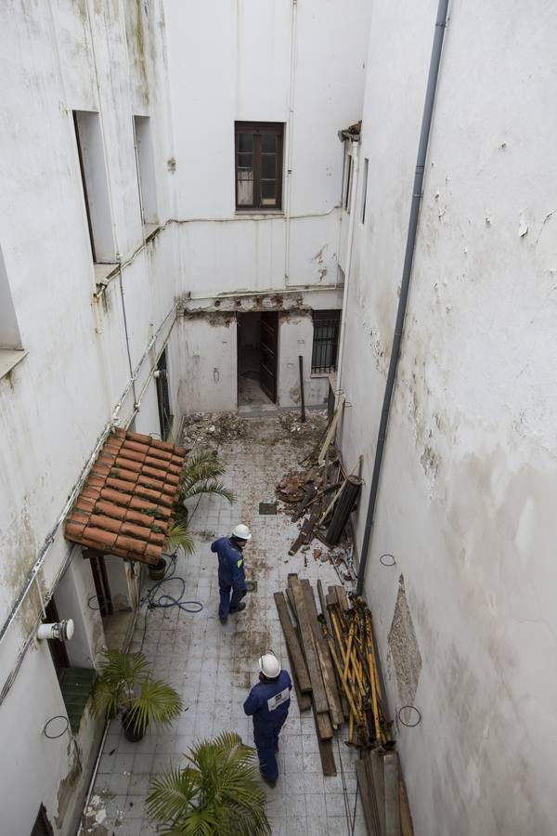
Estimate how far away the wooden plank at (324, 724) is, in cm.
601.6
